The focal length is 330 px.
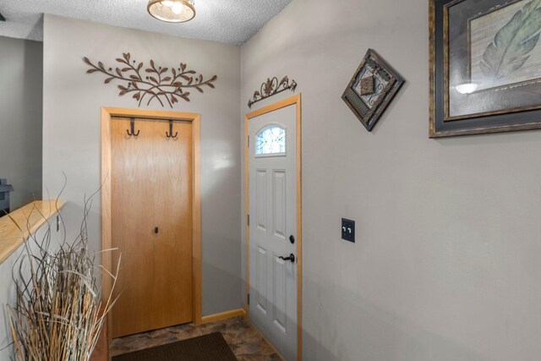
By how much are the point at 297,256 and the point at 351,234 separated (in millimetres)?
599

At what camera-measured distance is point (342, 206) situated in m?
1.89

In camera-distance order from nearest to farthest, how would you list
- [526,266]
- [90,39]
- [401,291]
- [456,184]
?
[526,266]
[456,184]
[401,291]
[90,39]

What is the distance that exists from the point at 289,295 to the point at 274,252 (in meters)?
0.36

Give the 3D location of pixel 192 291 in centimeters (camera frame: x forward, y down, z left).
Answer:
(316, 106, 75)

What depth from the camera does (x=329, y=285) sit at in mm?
2016

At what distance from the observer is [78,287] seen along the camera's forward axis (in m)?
1.35

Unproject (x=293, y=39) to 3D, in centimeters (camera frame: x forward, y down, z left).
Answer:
(236, -101, -17)

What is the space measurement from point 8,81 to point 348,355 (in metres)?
3.52

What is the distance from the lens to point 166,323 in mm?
3064

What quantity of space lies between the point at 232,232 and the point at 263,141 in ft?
3.24

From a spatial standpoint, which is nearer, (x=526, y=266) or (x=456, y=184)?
(x=526, y=266)

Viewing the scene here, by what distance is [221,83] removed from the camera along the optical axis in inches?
125

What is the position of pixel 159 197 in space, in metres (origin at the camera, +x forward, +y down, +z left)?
(3.00, 0.15, 1.01)

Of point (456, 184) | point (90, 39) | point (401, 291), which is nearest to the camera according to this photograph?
point (456, 184)

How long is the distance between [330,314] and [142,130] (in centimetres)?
216

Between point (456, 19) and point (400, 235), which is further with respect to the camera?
point (400, 235)

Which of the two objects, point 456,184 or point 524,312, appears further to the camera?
point 456,184

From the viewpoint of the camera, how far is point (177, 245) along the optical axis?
3.08 meters

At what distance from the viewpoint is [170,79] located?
2.96 metres

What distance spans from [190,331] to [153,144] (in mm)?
1725

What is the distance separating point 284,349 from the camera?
251cm

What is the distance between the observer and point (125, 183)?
2.87m
